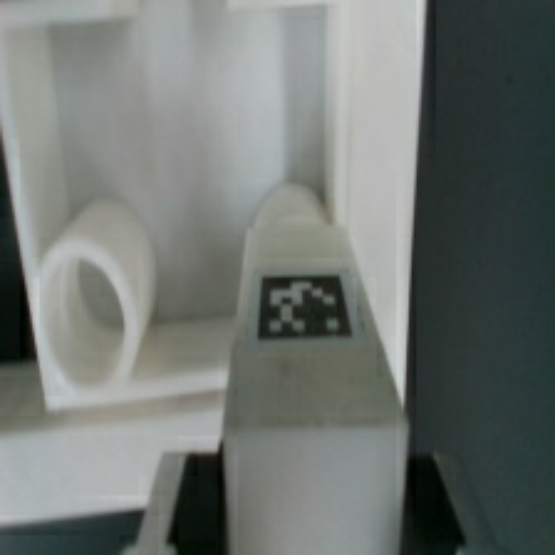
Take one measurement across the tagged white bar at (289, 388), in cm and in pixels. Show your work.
Real size: about 3.0 cm
Edges: (229, 388), (395, 388)
Apparent size = 395 - 229 = 166 px
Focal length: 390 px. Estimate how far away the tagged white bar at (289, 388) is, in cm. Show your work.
Depth = focal length * real size / apparent size = 390 * 3.0 / 166 = 7.0 cm
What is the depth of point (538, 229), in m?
0.157
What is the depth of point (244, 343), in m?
0.078
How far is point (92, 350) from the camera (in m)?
0.141
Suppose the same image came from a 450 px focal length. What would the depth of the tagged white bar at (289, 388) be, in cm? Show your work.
Depth = focal length * real size / apparent size = 450 * 3.0 / 166 = 8.1 cm
